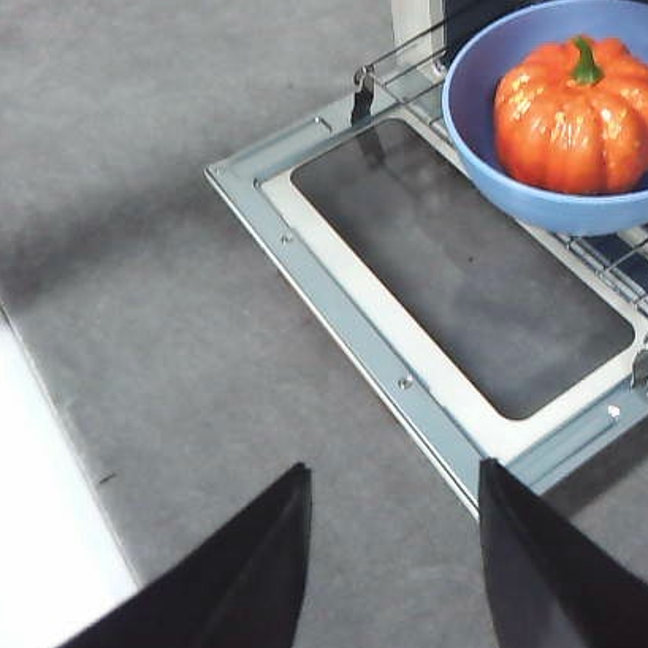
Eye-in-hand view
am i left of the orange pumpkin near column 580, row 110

Yes.

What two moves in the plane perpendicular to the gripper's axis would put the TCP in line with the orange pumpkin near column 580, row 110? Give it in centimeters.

8.4 cm right and 4.1 cm up.

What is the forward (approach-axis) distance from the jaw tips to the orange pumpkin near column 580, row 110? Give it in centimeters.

22.8 cm.

